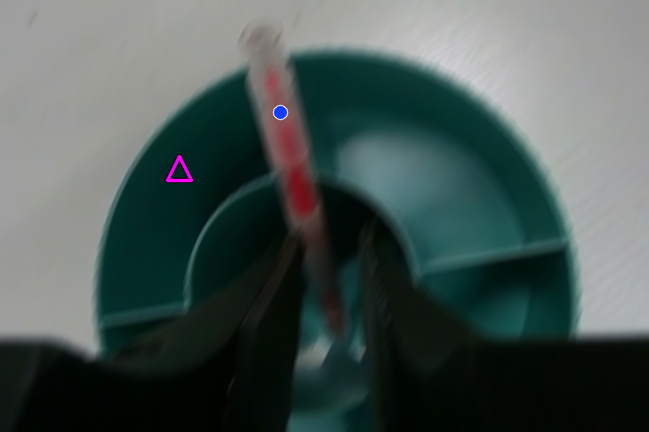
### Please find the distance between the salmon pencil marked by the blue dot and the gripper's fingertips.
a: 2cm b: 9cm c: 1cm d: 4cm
d

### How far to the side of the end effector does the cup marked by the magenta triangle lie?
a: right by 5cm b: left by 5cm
b

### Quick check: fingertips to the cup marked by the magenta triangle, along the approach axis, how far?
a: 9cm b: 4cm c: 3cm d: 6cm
b

